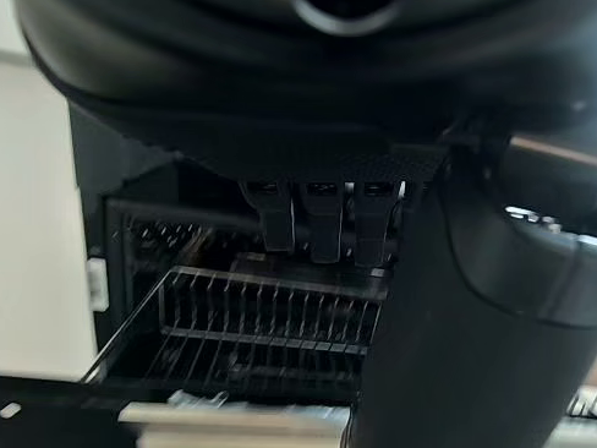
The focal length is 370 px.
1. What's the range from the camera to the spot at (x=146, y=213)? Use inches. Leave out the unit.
16.1
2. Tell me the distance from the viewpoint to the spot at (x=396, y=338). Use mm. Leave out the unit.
69
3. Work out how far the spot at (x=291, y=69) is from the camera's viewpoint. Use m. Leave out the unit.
0.052
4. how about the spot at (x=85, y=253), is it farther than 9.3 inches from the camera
yes
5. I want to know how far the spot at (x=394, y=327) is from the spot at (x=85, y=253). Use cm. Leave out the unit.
42.5
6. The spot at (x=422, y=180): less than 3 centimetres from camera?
no
